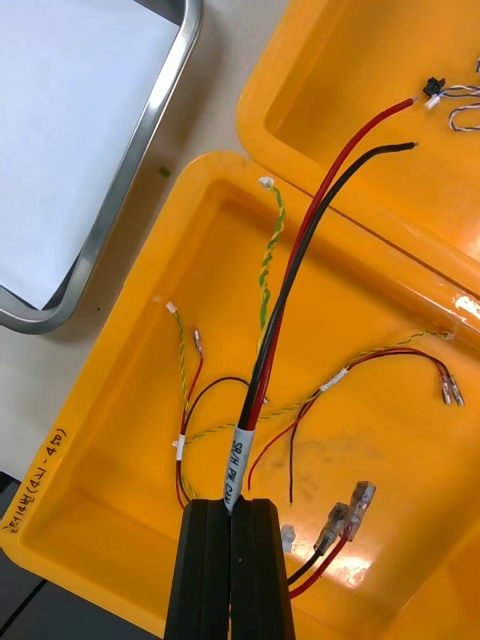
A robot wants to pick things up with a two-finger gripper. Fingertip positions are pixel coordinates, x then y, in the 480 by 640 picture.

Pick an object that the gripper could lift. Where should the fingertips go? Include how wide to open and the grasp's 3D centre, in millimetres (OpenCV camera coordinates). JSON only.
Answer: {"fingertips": [[166, 429], [200, 438]], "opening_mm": 28, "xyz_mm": [-38, 90, 310]}

